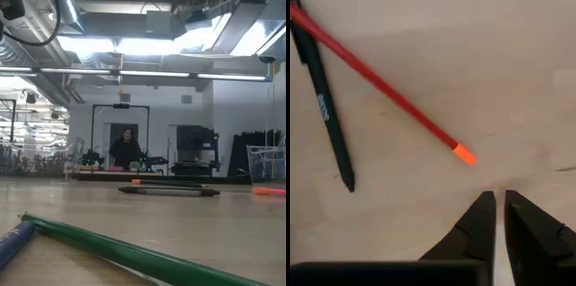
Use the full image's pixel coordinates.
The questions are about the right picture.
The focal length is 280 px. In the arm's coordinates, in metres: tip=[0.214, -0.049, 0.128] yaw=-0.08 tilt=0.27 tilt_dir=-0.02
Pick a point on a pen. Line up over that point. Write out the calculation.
Pen: pixel (323, 102)
Going straight down, the gripper lands at: (440, 129)
Error right in the picture: about -0.087 m
Error up in the picture: about 0.025 m
Picture right, in the arm's axes = (cos(yaw), sin(yaw)) = (cos(-0.08), sin(-0.08)) = (0.997, -0.080)
Picture up, in the arm's axes = (-sin(yaw), cos(yaw)) = (0.080, 0.997)
Move = error right * picture right + error up * picture up = -0.087 * (0.997, -0.080) + 0.025 * (0.080, 0.997) = (-0.085, 0.032) m
Target = tip + move = (0.214, -0.049) + (-0.085, 0.032) = (0.129, -0.017) m
Distance to move = sqrt((-0.085)^2 + 0.032^2) = 0.091 m
Lined up to begin with (within 0.02 m)? 0.091 >= 0.02, so no
